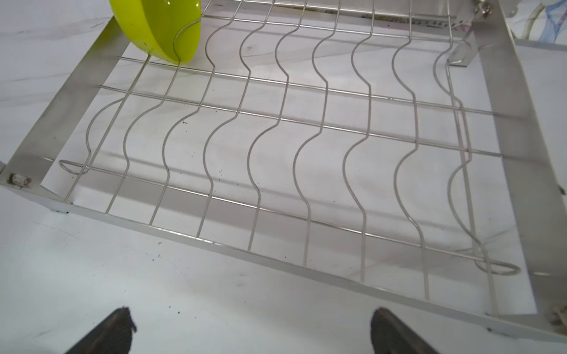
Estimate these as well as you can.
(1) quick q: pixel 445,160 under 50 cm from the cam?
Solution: yep
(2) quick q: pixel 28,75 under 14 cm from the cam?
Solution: nope
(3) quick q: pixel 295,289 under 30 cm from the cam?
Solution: yep
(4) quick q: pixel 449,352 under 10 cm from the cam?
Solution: nope
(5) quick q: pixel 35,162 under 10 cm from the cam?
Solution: nope
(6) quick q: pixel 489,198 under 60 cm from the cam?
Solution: yep
